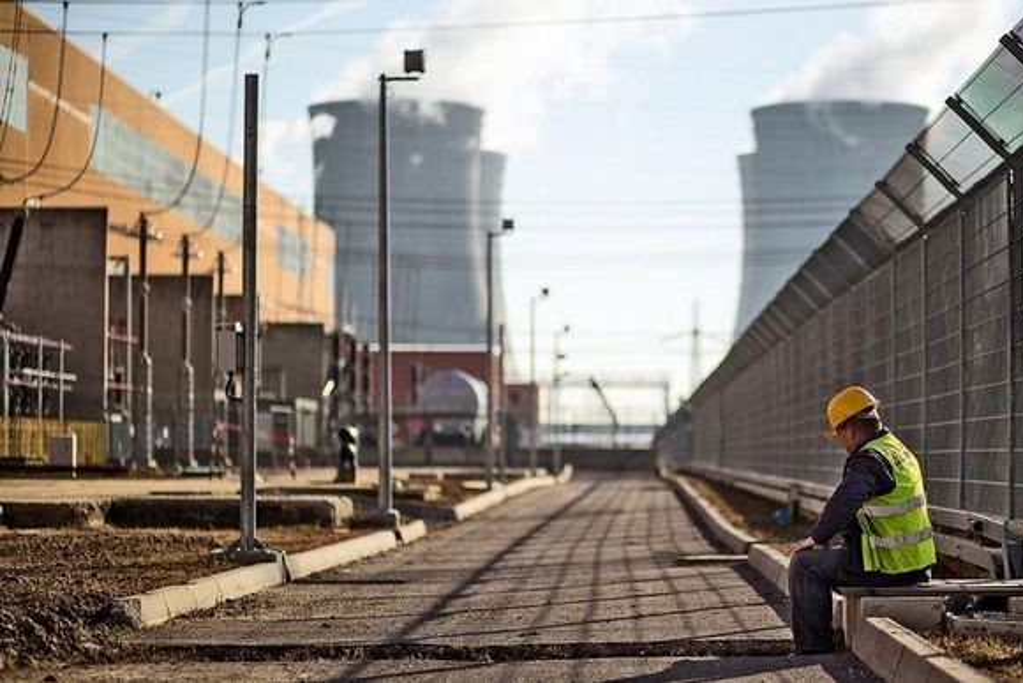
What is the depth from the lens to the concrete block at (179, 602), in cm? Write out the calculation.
Opposite edges: (177, 585), (177, 617)
True size across the view ≈ 20.6 cm
Size in the image = 617 - 585 = 32 px
Focal length ≈ 2060 px
Depth = focal length · true size / size in the image = 2060 · 20.6 / 32 = 1326.1 cm
